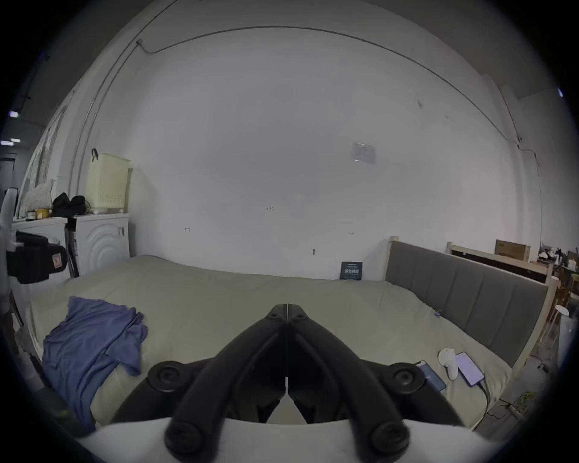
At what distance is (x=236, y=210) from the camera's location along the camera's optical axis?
3.848 feet

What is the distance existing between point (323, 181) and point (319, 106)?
65.1cm

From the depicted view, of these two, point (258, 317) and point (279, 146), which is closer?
point (258, 317)

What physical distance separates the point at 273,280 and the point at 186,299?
55.5 centimetres

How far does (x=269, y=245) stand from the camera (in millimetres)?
1204

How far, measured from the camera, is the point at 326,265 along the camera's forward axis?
1.24 m

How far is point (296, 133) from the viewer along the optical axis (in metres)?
1.15

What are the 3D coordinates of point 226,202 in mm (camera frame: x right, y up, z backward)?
(-448, 209, -1164)

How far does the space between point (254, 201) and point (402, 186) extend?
1216 mm

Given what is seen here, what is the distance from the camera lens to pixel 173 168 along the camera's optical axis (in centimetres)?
111.4

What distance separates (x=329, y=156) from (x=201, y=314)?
4.113ft

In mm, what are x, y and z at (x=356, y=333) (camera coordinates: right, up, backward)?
(247, -378, -534)

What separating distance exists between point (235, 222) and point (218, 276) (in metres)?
0.39

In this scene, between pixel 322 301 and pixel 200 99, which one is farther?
pixel 200 99

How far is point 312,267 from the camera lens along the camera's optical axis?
1.24 m

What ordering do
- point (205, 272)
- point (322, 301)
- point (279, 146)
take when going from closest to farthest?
point (322, 301) → point (205, 272) → point (279, 146)

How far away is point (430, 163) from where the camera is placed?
123.2cm

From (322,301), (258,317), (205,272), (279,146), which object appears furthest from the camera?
(279,146)

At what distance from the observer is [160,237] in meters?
1.16

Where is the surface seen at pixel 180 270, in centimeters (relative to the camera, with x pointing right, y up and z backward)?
(-74.5, -26.3, -100.5)

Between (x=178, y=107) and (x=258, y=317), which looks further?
(x=178, y=107)

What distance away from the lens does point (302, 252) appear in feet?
4.01

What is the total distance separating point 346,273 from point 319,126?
115.3 cm
